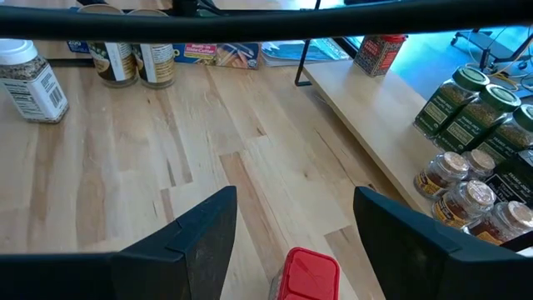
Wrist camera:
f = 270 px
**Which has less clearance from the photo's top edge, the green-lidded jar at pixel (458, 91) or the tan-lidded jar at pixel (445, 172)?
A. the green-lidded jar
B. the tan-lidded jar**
A

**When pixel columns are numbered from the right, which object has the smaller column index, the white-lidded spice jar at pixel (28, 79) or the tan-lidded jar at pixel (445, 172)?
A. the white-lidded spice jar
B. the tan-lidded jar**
B

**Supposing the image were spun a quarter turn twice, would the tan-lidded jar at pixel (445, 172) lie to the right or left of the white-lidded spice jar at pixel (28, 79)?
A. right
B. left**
B

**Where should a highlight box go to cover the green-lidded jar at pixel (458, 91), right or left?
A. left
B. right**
B

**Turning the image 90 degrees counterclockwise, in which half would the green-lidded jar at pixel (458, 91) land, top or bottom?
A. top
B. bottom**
A

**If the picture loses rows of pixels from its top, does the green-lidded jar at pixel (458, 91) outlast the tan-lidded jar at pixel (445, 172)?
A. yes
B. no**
B

